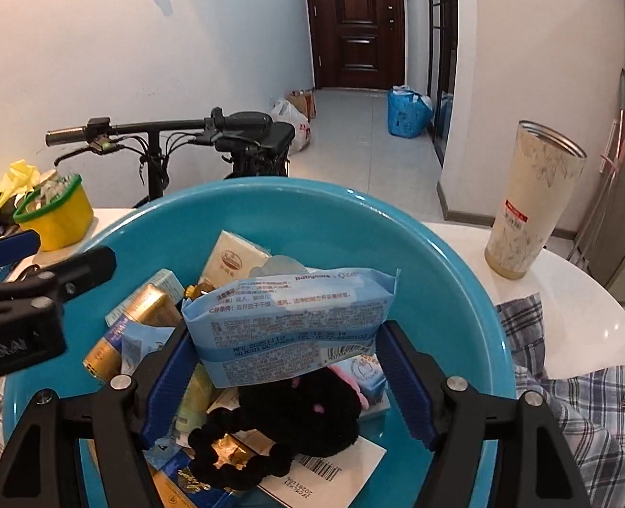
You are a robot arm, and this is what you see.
The camera is separated from the surface at x=284, y=24 by 2076 millimeters.
The range from the camera to the surface at x=59, y=227 is 333 millimeters.
The distance from the surface at x=284, y=24 to the surface at x=297, y=299 is 2893 millimeters.
Of the surface at x=297, y=299 and the surface at x=279, y=245, the lower depth value goes to the surface at x=297, y=299.
Measured in 3D, the distance from the surface at x=279, y=245 to the surface at x=103, y=166 is 839 millimeters.
The direct distance between the surface at x=360, y=298 and the surface at x=59, y=227 works out to 474 millimeters.
Of the surface at x=103, y=166 and the surface at x=43, y=188, the camera is farther from the surface at x=103, y=166.
